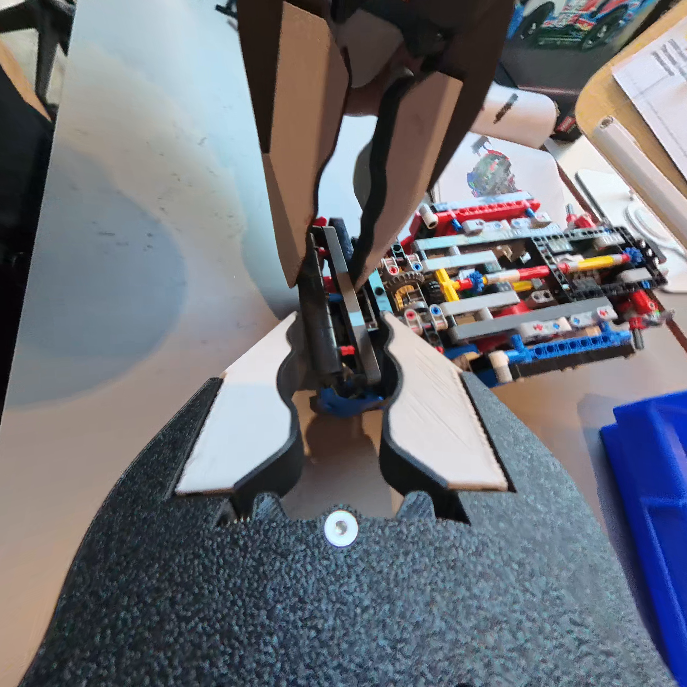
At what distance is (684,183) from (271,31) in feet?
1.47

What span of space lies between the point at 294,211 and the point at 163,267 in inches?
5.04

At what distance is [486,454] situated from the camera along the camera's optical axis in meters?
0.07

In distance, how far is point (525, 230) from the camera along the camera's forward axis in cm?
20.6

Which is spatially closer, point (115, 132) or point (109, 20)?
point (115, 132)

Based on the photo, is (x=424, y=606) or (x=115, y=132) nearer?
(x=424, y=606)

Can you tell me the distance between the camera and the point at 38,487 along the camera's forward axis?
0.448ft

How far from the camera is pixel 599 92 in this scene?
1.177ft

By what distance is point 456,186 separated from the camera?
0.32 meters

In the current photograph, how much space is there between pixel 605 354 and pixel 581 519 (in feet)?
0.52

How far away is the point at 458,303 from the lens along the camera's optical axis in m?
0.17

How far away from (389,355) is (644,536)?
0.24 m

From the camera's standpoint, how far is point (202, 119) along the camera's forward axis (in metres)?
0.27

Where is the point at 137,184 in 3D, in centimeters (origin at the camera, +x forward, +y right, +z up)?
(22.3, -16.0, 12.3)

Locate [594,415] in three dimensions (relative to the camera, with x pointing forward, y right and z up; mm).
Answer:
(247, 214, -61)

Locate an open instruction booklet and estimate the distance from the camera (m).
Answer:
(494, 174), 0.337 m

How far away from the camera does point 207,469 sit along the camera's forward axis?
0.214ft

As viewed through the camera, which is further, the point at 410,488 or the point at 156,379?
the point at 156,379

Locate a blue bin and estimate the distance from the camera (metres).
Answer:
(654, 502), 0.183 metres
